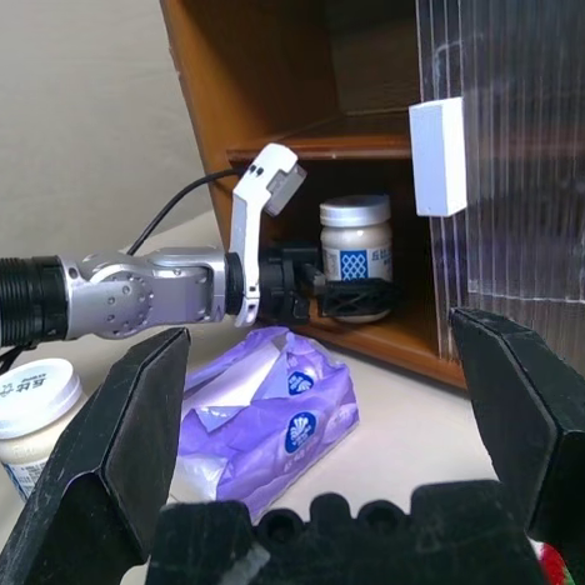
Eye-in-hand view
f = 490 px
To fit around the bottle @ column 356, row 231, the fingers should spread 5.5cm.
